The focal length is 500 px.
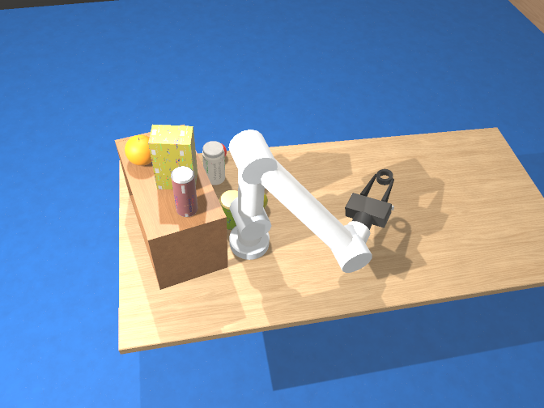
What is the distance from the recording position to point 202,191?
50.90 inches

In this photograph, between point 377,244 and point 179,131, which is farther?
point 377,244

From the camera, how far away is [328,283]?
4.641 ft

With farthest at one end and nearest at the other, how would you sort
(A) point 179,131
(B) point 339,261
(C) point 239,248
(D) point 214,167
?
(D) point 214,167 → (C) point 239,248 → (B) point 339,261 → (A) point 179,131

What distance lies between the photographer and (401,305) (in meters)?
1.39

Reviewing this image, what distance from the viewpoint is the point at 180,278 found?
1.37 metres

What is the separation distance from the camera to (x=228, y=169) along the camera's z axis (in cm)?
166.7

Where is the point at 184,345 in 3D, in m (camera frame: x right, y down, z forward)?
(-0.354, 0.571, 2.026)

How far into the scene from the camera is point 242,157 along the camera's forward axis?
1155mm

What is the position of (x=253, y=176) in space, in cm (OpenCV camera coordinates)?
(-4.3, -6.6, 117.5)

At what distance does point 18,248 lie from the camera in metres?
2.27

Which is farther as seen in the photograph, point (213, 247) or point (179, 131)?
point (213, 247)

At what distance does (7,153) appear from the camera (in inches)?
103.16

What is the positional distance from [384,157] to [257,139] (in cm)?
71.2

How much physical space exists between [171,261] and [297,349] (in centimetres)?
94.0

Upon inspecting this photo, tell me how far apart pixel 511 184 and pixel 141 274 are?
126.2 centimetres

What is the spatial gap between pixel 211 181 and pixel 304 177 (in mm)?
310
